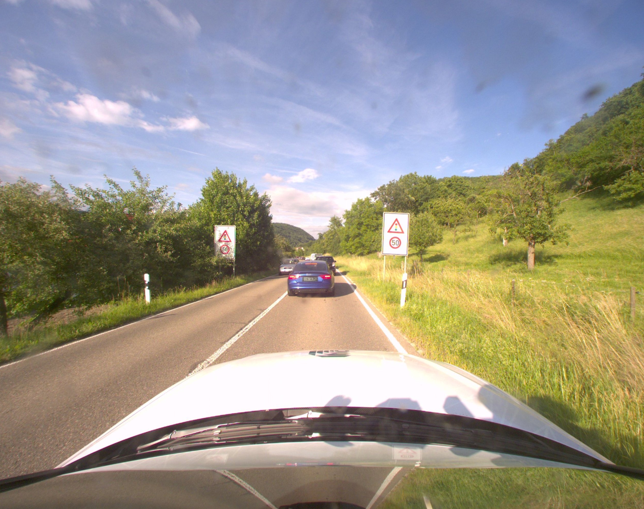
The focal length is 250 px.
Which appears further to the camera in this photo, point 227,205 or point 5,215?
point 227,205

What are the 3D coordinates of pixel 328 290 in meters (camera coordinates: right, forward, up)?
(0.26, 8.92, -1.27)

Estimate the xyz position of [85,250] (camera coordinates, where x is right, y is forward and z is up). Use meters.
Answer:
(-8.47, 9.04, 0.15)

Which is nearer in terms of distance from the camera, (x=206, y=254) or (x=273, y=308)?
(x=273, y=308)

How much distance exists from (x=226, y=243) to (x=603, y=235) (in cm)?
2474

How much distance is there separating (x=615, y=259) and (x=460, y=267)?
8.37 m

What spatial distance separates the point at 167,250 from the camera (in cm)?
1238

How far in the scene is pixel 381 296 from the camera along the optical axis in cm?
842

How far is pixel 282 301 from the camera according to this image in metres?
8.45

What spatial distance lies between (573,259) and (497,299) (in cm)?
1122

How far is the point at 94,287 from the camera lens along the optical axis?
8.64 meters

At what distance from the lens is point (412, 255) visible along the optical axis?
112ft

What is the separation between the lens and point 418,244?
22898 millimetres

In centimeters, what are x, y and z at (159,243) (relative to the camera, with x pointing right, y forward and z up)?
(-715, 1102, 46)

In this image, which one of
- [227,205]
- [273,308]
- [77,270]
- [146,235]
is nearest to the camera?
[273,308]

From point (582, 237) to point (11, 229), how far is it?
30.3 meters

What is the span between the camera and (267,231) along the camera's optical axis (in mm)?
22289

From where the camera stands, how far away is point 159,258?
11.0 meters

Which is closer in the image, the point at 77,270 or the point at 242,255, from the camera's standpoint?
the point at 77,270

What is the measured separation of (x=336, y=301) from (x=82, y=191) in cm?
1310

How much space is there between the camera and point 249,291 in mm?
11242

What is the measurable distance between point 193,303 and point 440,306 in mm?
7793

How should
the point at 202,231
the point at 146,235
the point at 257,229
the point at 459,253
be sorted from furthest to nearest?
1. the point at 459,253
2. the point at 257,229
3. the point at 202,231
4. the point at 146,235
